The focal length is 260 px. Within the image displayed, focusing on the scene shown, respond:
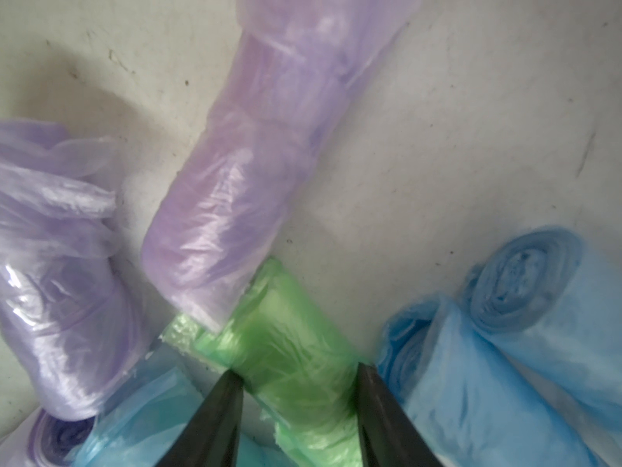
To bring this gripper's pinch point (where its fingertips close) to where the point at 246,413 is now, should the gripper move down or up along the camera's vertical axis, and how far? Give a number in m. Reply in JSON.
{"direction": "down", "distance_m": 0.031}

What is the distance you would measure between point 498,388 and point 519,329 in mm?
23

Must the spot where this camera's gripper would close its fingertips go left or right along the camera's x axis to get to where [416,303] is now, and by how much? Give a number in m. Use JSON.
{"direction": "right", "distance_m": 0.046}

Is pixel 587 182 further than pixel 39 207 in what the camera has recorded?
Yes

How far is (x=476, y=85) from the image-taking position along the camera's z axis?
8.9 centimetres

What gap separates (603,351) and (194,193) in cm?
12.0

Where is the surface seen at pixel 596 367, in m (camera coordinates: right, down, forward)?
(0.080, 0.035, 0.077)

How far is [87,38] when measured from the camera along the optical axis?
3.36 inches

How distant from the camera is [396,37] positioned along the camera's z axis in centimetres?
8.5

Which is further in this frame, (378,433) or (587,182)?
(587,182)

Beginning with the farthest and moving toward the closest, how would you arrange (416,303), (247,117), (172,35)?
1. (416,303)
2. (172,35)
3. (247,117)

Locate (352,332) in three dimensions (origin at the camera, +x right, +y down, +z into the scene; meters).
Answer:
(0.017, 0.039, 0.113)

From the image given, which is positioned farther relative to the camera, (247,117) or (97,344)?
(97,344)

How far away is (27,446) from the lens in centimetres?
9.7

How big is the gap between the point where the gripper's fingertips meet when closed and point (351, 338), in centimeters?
2.9

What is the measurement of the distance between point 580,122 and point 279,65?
0.102 m

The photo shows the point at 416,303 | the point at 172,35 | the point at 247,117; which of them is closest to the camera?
the point at 247,117

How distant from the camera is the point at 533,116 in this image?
0.091 metres

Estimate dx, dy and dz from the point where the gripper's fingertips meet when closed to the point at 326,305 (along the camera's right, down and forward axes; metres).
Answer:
(0.010, -0.022, 0.015)

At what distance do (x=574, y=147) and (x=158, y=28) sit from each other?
146mm

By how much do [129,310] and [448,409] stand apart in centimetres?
12.1

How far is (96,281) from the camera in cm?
9.1

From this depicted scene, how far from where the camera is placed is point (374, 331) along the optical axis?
11.3cm

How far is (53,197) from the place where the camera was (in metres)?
0.075

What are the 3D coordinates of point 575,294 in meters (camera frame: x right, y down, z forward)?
(0.071, 0.015, 0.074)

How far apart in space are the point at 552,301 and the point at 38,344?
0.160m

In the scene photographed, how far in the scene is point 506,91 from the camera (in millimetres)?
89
